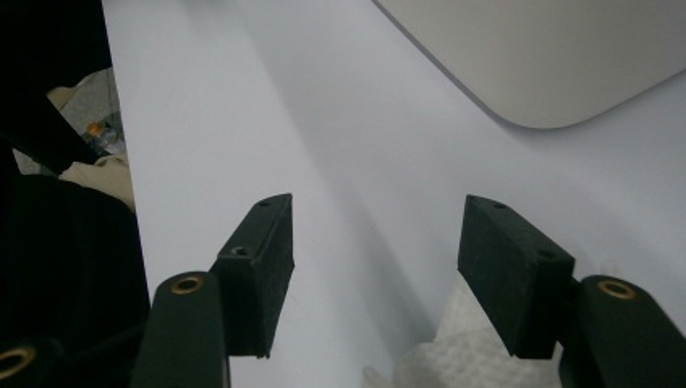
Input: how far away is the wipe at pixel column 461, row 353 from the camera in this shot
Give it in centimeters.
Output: Approximately 11.7 cm.
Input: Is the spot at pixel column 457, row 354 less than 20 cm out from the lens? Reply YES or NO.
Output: YES.
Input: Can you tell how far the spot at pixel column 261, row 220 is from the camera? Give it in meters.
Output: Close to 0.087 m.
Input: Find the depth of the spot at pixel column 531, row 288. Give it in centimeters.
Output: It's roughly 6.8 cm from the lens.
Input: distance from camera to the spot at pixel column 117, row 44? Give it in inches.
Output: That's 12.9 in.
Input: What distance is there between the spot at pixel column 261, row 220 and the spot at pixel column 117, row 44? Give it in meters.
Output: It comes to 0.340 m.
